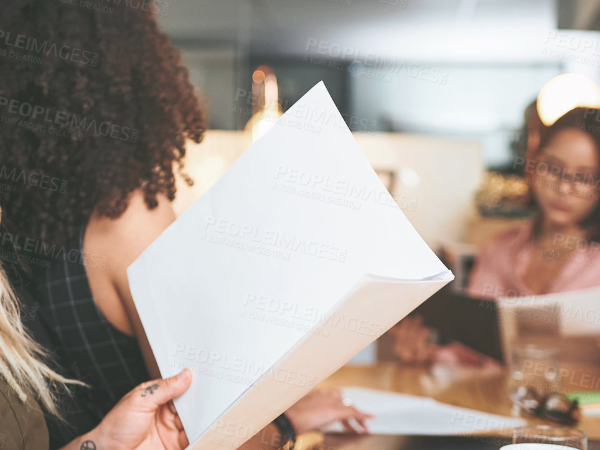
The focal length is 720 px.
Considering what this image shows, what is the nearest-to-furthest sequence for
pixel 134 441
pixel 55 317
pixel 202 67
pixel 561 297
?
1. pixel 134 441
2. pixel 55 317
3. pixel 561 297
4. pixel 202 67

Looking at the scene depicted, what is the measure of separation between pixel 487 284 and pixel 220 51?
229 cm

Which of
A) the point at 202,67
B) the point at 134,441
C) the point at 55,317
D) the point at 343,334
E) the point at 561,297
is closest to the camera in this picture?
the point at 343,334

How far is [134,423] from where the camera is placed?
924 mm

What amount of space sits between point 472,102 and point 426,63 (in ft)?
1.35

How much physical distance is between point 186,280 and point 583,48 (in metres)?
4.35

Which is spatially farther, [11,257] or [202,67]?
[202,67]

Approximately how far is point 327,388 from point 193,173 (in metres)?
1.02

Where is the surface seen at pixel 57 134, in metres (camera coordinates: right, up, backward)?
(-0.42, 0.16, -1.23)

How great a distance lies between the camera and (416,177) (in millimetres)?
4346

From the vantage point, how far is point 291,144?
740 mm

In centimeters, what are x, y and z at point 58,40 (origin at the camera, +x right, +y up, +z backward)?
(-42, 32, -124)

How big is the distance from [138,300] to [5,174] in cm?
56

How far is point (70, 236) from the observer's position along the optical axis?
1179mm

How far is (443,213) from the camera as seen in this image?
175 inches

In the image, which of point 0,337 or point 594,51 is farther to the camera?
point 594,51

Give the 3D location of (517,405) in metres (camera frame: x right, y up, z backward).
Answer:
(0.41, -0.34, -1.37)

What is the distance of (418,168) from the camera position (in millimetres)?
4329

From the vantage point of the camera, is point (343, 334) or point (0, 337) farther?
point (0, 337)

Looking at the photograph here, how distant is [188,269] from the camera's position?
0.81 m

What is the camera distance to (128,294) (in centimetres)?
112

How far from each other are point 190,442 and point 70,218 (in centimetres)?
56

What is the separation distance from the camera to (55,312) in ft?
3.85
